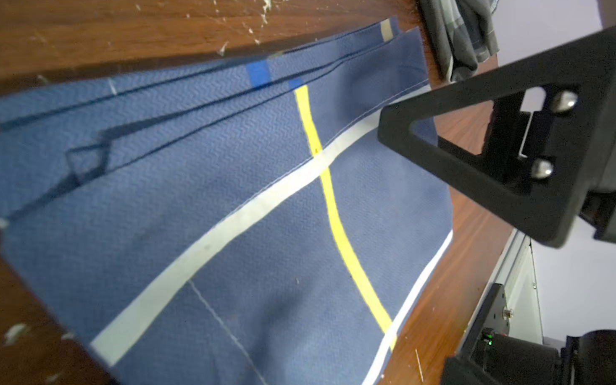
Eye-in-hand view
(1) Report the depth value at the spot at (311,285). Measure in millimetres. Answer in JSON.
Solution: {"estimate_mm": 136}
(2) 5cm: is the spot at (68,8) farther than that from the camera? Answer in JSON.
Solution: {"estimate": true}
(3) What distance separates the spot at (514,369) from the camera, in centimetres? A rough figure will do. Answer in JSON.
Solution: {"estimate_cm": 28}
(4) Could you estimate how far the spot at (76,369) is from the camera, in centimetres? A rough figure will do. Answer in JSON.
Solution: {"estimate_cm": 8}
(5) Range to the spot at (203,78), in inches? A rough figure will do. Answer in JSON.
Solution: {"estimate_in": 4}
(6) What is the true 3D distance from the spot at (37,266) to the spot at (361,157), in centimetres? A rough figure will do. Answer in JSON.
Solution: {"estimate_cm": 14}
